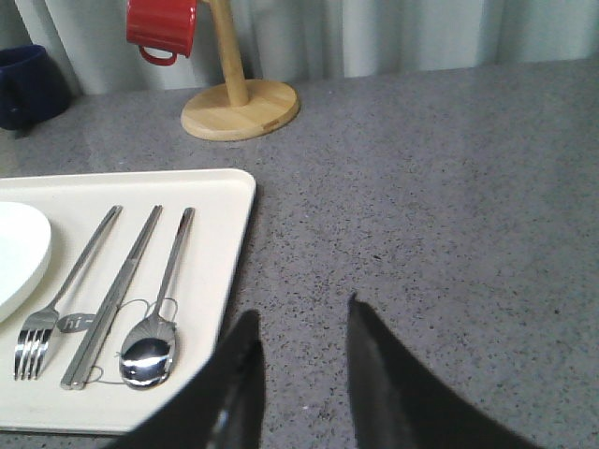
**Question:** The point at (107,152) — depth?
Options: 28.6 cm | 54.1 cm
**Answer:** 54.1 cm

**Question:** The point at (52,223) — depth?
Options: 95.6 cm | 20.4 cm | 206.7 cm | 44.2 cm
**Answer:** 44.2 cm

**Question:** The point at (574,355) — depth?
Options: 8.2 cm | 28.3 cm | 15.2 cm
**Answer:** 28.3 cm

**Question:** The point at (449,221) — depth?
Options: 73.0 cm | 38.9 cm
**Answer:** 38.9 cm

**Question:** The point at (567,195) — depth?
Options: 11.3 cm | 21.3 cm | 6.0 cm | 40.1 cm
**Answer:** 40.1 cm

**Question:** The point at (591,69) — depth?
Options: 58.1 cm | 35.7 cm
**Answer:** 58.1 cm

